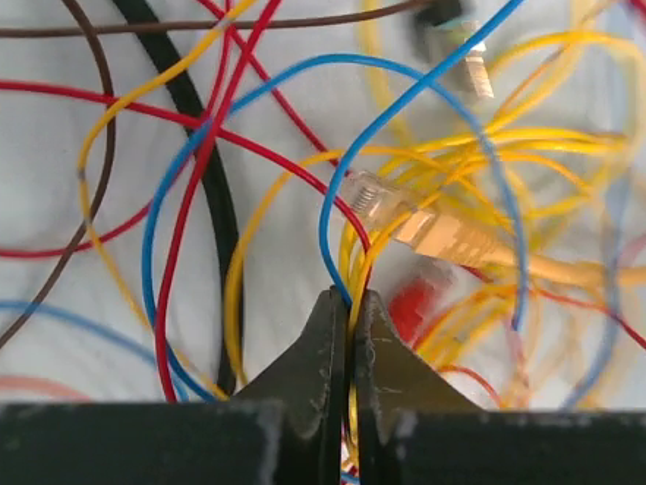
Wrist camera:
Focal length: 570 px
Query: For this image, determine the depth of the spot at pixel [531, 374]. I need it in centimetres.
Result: About 20.9 cm.
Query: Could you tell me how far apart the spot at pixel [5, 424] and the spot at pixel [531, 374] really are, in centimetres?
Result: About 20.3 cm.
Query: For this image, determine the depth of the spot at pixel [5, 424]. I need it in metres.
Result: About 0.036 m.
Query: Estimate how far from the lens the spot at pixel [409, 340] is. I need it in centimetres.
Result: About 17.8 cm.
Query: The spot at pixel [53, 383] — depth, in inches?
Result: About 6.3 in.
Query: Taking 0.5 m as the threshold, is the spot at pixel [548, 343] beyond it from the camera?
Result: No.
